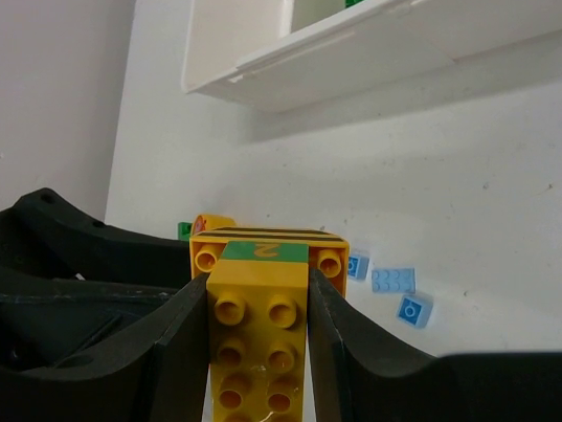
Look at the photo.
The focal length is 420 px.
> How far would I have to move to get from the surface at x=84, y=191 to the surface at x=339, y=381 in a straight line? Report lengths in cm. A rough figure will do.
About 81 centimetres
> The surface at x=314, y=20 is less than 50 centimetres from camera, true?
Yes
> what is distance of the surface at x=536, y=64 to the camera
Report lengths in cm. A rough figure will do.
About 23 centimetres
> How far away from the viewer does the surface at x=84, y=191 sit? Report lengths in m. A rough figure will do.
About 0.78 metres
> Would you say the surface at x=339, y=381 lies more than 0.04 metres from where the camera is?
Yes
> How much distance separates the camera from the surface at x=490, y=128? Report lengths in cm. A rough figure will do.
About 24 centimetres
